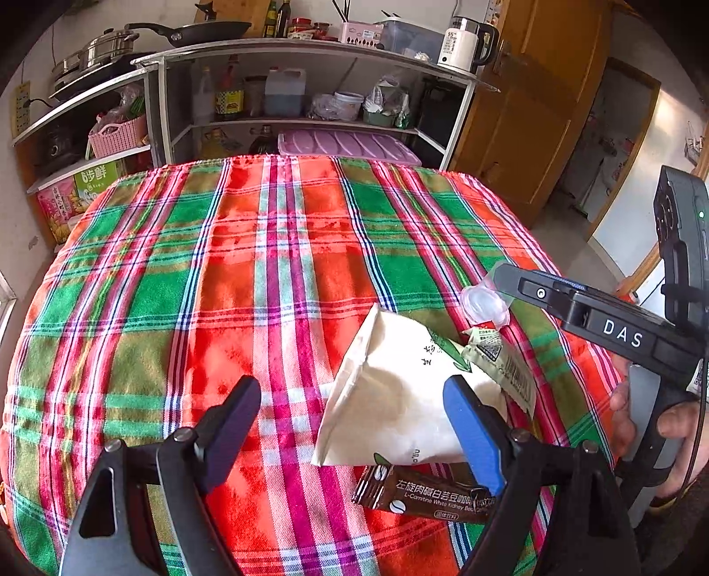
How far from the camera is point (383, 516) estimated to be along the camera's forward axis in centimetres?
10.0

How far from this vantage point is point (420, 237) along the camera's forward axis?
0.244 meters

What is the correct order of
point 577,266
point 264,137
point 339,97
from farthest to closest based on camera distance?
point 577,266 → point 264,137 → point 339,97

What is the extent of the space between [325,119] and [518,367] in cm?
111.5

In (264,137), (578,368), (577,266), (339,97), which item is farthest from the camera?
(577,266)

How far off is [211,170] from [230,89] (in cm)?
83.0

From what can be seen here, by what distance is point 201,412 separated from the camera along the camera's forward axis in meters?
0.115

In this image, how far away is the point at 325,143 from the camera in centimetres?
88.9

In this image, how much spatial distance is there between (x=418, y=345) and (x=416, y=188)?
243 millimetres

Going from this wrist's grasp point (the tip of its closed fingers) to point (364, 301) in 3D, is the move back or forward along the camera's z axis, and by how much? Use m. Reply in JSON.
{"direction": "forward", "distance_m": 0.051}

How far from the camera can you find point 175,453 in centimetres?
5.7

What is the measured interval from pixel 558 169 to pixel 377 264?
1637mm

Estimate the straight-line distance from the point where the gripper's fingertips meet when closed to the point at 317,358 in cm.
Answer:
2.5

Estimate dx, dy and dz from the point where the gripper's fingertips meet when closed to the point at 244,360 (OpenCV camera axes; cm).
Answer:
(-5.8, -0.4, 0.9)

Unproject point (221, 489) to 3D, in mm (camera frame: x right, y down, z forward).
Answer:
(-60, 86, 95)

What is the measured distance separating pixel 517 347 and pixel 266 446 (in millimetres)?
184

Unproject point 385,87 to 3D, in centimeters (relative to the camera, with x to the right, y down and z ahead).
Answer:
(13.5, -82.7, 78.9)

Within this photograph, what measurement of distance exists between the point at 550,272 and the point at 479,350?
0.227 metres

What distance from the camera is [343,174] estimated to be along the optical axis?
288 millimetres

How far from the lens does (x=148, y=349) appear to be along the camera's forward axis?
0.420 ft

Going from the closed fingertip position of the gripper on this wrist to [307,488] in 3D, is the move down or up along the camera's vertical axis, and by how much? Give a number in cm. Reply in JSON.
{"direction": "down", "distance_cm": 5.0}

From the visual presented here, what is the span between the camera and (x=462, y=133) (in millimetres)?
919

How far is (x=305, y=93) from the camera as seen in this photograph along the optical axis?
2.880 feet

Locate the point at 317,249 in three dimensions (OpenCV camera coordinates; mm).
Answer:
(-25, -42, 204)

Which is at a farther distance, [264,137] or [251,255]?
[264,137]

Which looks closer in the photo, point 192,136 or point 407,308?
point 407,308

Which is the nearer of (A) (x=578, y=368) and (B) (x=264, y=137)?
(A) (x=578, y=368)
